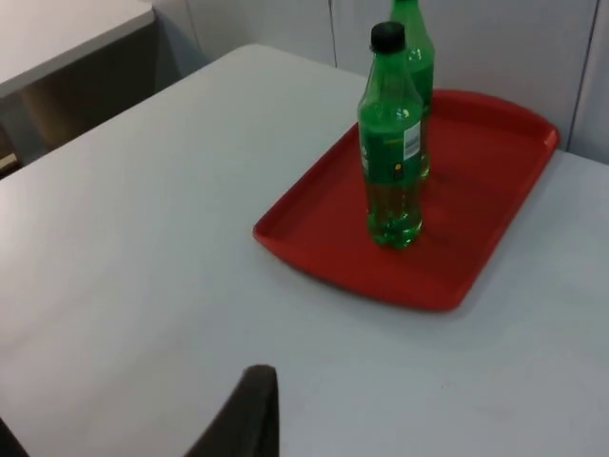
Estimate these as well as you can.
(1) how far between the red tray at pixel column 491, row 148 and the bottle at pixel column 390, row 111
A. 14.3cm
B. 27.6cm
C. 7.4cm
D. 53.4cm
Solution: B.
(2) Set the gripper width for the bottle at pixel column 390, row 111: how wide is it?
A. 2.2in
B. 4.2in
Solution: A.
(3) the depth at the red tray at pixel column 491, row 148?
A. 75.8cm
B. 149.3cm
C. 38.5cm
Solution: A.
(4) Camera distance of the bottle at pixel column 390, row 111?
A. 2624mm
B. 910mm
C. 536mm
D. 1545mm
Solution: C.
